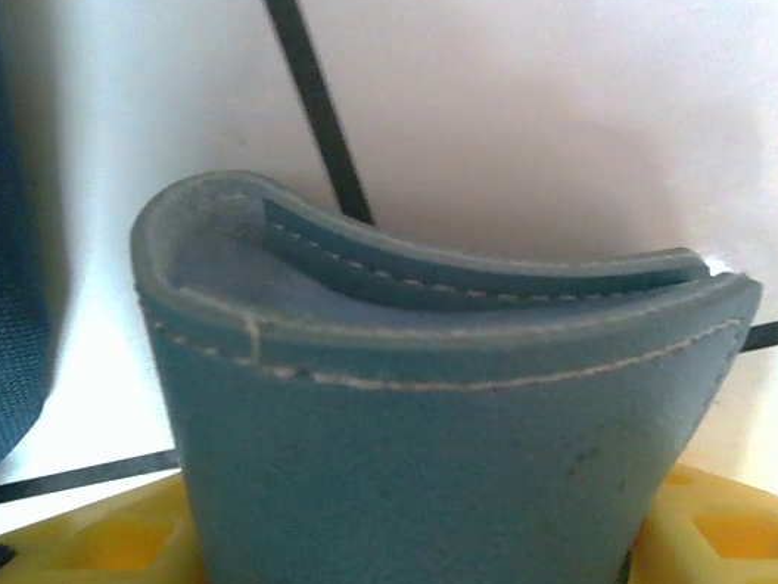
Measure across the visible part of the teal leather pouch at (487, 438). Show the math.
True span ≈ 5.2 cm
Endpoints: (160, 380), (667, 470)
Span in pixels = √((667 - 160)² + (470 - 380)²) = 515 px
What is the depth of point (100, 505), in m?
0.073
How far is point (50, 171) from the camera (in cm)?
7.7
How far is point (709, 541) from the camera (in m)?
0.065
